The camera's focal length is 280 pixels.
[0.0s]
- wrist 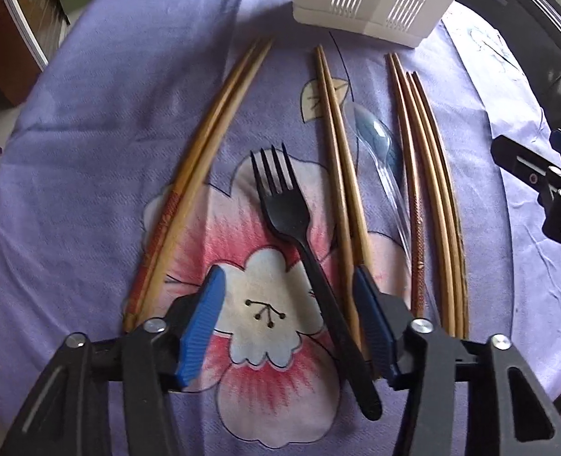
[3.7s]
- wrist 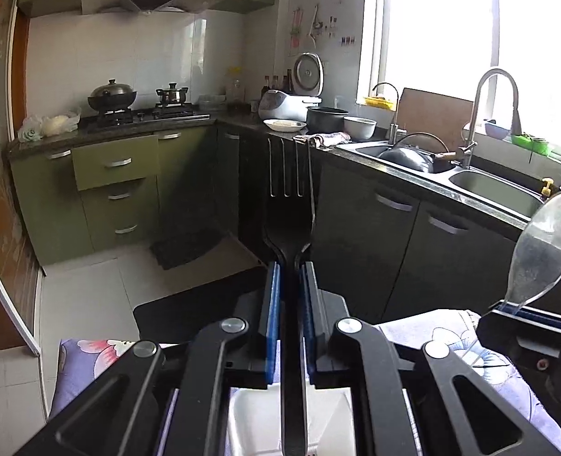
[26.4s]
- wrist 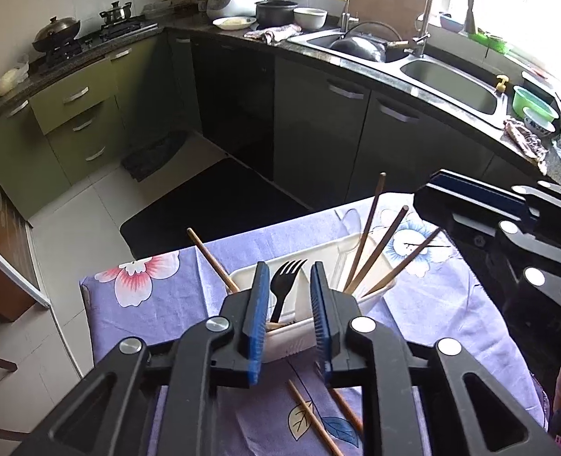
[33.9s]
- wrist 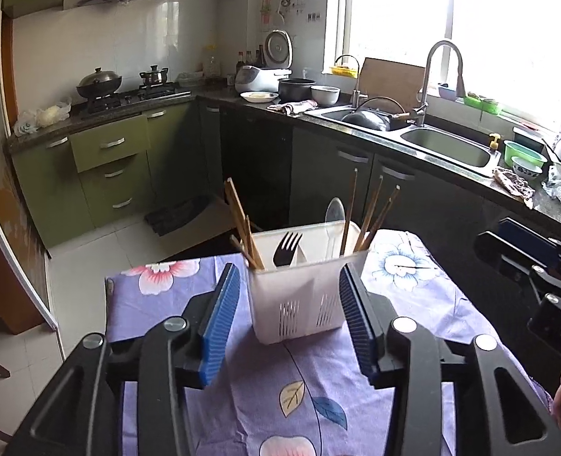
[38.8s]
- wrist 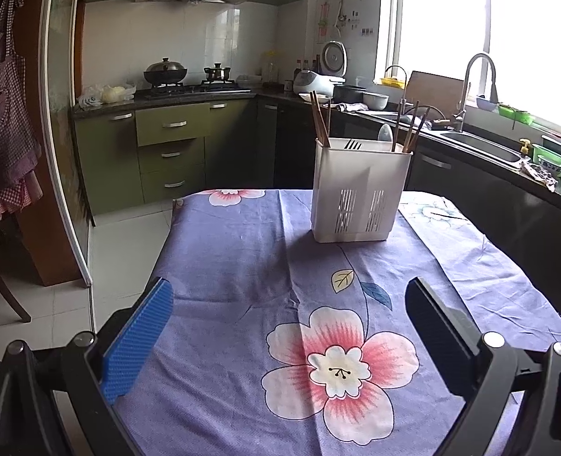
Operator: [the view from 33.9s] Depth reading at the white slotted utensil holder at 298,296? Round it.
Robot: Close to 0.33 m.
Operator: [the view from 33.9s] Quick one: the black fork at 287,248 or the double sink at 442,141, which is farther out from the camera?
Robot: The double sink is deeper.
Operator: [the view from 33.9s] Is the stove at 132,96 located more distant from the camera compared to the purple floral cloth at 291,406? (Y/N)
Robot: Y
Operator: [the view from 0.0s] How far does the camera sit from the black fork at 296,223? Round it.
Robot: I'd estimate 0.16 m.
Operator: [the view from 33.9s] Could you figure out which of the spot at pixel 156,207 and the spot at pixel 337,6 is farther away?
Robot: That would be the spot at pixel 156,207.
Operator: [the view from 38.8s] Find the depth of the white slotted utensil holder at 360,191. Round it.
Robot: I'd say 0.41 m.
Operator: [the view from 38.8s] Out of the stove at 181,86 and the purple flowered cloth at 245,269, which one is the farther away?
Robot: The more distant is the stove.
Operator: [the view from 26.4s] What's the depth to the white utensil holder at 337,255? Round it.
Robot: Its depth is about 0.27 m.
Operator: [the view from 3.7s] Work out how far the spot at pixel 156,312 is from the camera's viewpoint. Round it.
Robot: The camera is 1.27 m from the spot at pixel 156,312.
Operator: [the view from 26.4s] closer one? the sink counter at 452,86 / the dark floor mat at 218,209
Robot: That would be the sink counter.
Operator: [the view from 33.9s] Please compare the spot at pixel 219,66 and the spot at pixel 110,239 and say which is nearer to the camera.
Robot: Should be the spot at pixel 110,239.
